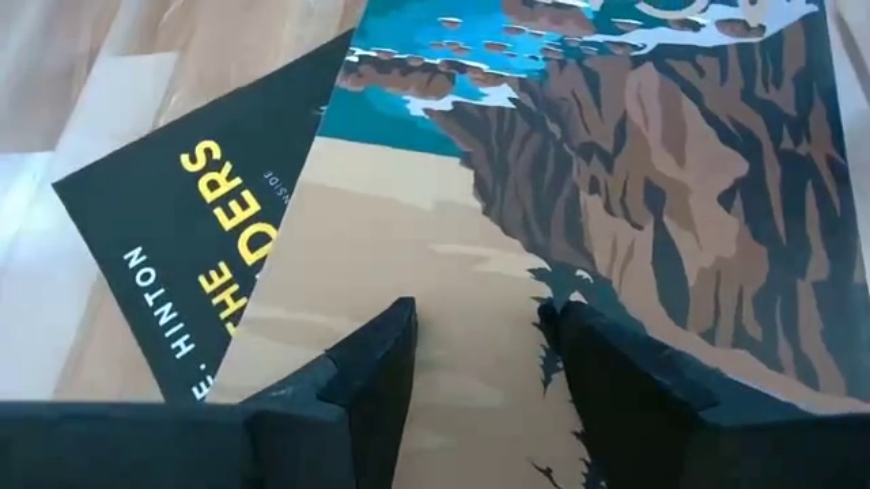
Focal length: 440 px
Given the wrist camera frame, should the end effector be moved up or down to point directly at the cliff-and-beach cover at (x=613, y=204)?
Up

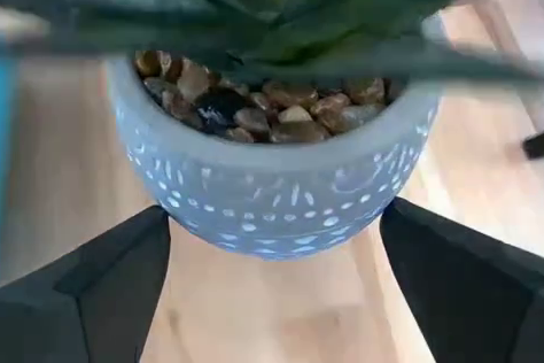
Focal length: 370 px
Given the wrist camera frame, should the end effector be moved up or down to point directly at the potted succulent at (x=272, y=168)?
Up

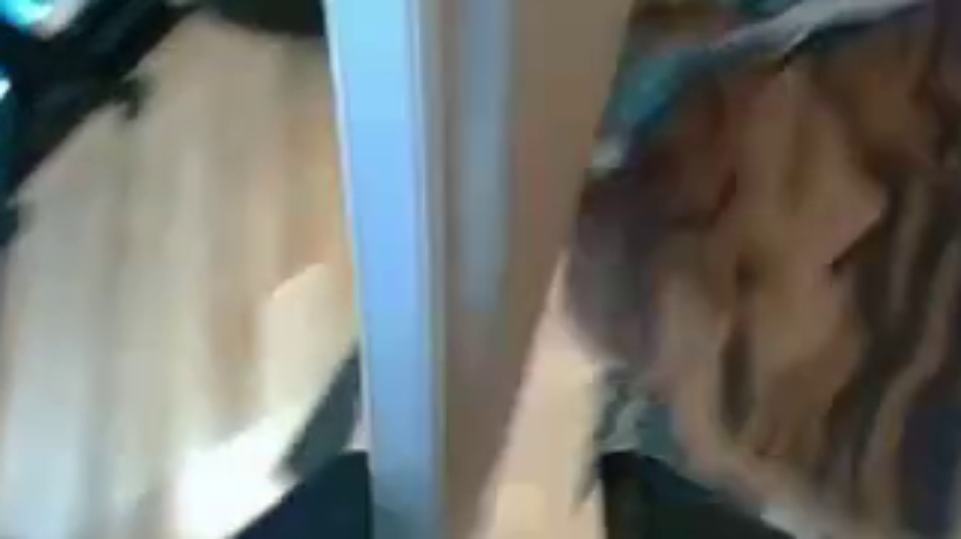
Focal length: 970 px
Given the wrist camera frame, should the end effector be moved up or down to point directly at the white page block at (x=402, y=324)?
Up

